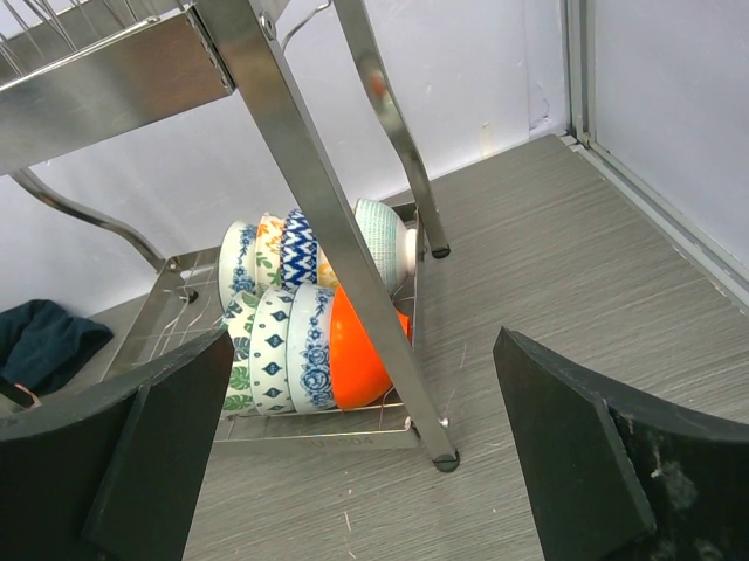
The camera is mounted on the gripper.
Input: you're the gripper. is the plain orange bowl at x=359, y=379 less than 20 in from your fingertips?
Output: yes
